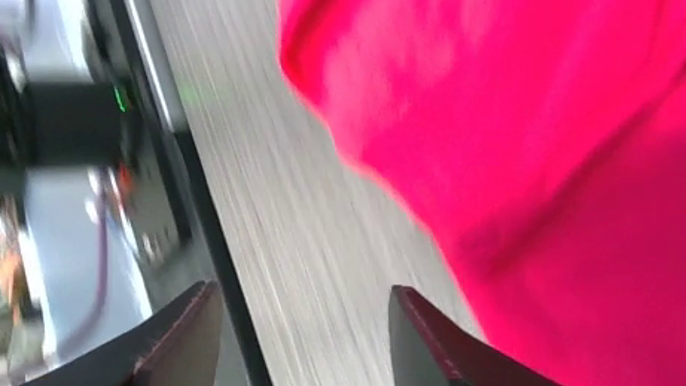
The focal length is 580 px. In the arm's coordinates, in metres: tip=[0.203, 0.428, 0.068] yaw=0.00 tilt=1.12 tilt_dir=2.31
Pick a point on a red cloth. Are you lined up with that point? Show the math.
Red cloth: pixel (543, 49)
Where the gripper would land, going straight down: (441, 269)
Offset right in the picture: about 0.036 m
Offset up in the picture: about 0.061 m
Picture right, in the arm's axes = (cos(yaw), sin(yaw)) = (cos(0.00), sin(0.00)) = (1.000, 0.000)
Picture up, in the arm's axes = (-sin(yaw), cos(yaw)) = (0.000, 1.000)
Move = offset right * picture right + offset up * picture up = 0.036 * (1.000, 0.000) + 0.061 * (0.000, 1.000) = (0.036, 0.061) m
New position = tip + move = (0.203, 0.428) + (0.036, 0.061) = (0.239, 0.489) m
Distance to move = sqrt(0.036^2 + 0.061^2) = 0.071 m
Lined up (within 0.02 m)? 0.071 >= 0.02, so no
